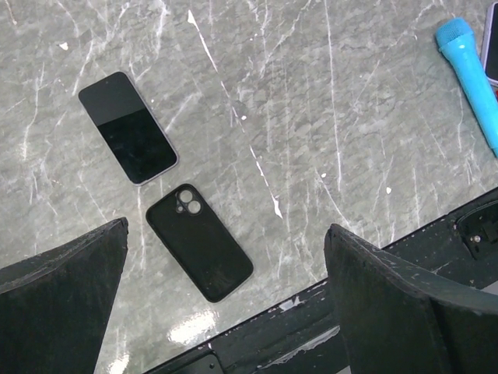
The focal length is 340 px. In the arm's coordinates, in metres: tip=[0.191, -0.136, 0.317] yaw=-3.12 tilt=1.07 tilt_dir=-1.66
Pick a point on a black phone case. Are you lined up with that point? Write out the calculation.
Black phone case: at (199, 242)
Spot straight below the gripper: (188, 239)
Offset right in the image ≈ 0.015 m
Offset up in the image ≈ -0.003 m
Image right, in the arm's axes = (cos(yaw), sin(yaw)) = (cos(-3.12), sin(-3.12)) = (-1.000, -0.022)
Image up, in the arm's axes = (-sin(yaw), cos(yaw)) = (0.022, -1.000)
Move = offset right × image right + offset up × image up = 0.015 × (-1.000, -0.022) + (-0.003) × (0.022, -1.000) = (-0.015, 0.003) m
Goal = tip + move = (0.191, -0.136) + (-0.015, 0.003) = (0.176, -0.133) m
Distance to move = √((-0.015)² + 0.003²) = 0.015 m
Lined up (within 0.02 m)? 0.015 < 0.02, so yes
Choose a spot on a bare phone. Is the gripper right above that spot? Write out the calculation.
Bare phone: at (128, 127)
Spot straight below the gripper: (188, 239)
Offset right in the image ≈ -0.086 m
Offset up in the image ≈ 0.146 m
Image right, in the arm's axes = (cos(yaw), sin(yaw)) = (cos(-3.12), sin(-3.12)) = (-1.000, -0.022)
Image up, in the arm's axes = (-sin(yaw), cos(yaw)) = (0.022, -1.000)
Move = offset right × image right + offset up × image up = -0.086 × (-1.000, -0.022) + 0.146 × (0.022, -1.000) = (0.089, -0.144) m
Goal = tip + move = (0.191, -0.136) + (0.089, -0.144) = (0.280, -0.280) m
Distance to move = √(0.089² + (-0.144)²) = 0.169 m
Lined up (within 0.02 m)? 0.169 ≥ 0.02, so no
